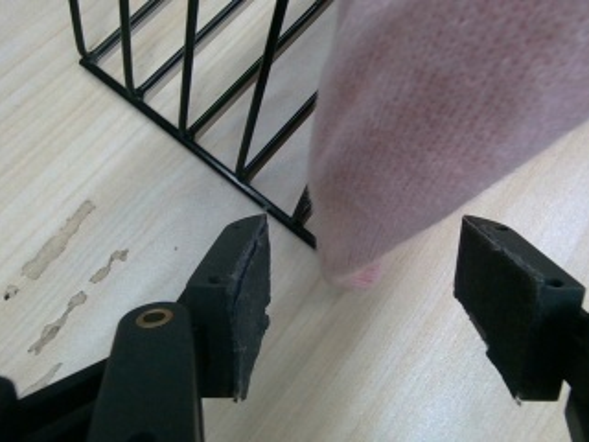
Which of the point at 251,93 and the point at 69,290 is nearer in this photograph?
the point at 69,290

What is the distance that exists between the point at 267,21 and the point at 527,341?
191mm

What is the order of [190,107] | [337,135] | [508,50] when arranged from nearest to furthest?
1. [508,50]
2. [337,135]
3. [190,107]

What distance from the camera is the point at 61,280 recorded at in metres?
0.175

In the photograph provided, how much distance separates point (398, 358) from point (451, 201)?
10.7 cm

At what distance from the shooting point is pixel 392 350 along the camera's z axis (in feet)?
0.535

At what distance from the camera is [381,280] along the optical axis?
17.0 centimetres

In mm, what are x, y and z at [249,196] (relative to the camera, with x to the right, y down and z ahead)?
(-19, -11, 179)

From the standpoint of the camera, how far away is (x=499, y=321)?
0.263 feet

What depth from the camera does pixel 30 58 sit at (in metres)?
0.202

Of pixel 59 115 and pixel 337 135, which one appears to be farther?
pixel 59 115

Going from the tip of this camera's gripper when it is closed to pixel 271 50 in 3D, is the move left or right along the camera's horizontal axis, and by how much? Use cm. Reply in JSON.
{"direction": "left", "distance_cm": 2.7}

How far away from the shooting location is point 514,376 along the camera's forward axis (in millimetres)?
74

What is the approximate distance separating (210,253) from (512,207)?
14.8cm

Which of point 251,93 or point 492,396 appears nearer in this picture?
point 492,396

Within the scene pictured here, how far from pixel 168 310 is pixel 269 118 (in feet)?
0.442

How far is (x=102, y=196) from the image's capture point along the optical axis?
0.602 ft

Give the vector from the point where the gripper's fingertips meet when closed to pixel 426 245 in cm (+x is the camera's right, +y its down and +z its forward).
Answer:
(3.9, 0.3, 6.1)

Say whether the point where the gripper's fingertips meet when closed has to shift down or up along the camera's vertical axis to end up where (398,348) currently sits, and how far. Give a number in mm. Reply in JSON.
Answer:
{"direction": "down", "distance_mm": 46}

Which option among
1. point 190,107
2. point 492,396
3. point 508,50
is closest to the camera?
point 508,50

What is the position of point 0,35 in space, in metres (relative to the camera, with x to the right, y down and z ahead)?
(-0.142, -0.090, 0.206)

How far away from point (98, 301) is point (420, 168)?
0.496ft

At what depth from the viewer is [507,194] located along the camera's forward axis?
177mm

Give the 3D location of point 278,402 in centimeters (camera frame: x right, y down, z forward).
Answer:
(-0.6, 7.2, 16.0)

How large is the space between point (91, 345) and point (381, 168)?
148 millimetres

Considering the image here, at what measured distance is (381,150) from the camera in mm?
73

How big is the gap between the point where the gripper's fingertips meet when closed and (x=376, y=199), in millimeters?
32
